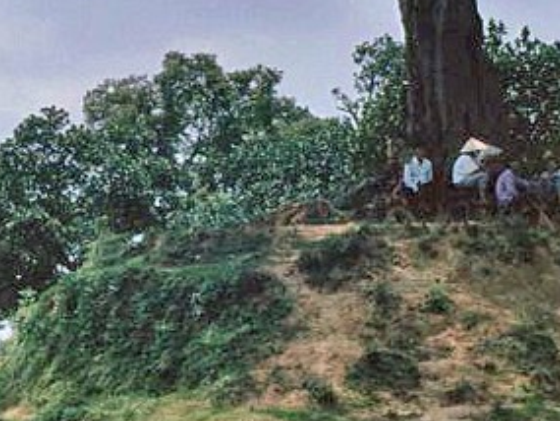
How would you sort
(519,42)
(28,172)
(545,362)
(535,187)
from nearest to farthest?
(545,362), (535,187), (519,42), (28,172)

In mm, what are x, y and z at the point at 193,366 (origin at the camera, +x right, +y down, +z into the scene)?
(-1186, 2135, 19388)

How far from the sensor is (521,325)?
1947 cm

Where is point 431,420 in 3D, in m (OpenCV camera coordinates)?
(1.83, 2.54, 17.38)

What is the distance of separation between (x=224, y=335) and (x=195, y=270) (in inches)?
88.5

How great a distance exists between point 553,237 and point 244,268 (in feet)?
15.2

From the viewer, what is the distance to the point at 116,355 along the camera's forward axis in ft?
68.0

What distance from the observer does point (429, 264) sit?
21025 mm

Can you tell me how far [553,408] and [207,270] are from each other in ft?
20.2

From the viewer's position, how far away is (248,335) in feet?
64.6

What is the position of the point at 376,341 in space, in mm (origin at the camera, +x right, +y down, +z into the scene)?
(1287, 1755, 19190)

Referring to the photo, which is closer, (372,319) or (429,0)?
(372,319)

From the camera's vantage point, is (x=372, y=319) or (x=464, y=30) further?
(x=464, y=30)

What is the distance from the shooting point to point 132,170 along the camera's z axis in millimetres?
44019

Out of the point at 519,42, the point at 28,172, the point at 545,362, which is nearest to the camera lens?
the point at 545,362

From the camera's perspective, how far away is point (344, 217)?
2405cm

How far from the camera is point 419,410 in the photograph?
1774cm

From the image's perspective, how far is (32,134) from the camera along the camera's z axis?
4504 cm

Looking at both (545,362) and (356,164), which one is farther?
(356,164)

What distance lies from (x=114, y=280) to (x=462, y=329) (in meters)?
5.89

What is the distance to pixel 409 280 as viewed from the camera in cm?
2067

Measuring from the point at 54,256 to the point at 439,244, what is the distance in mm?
23962

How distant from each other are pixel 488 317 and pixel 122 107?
2913 cm
